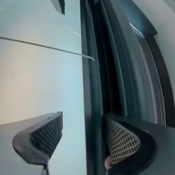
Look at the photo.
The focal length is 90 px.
### So is the point at (138, 15) further from the camera than 30 cm, would you say?
Yes.

### How much deeper does the point at (154, 50) sit in the image than the point at (130, 5) in cm?
25.0

### Work out how far the point at (158, 51) is from the camera's viewpoint. Answer in cm.
57.3

### Quick one: depth of the point at (139, 31) in cm?
56.3

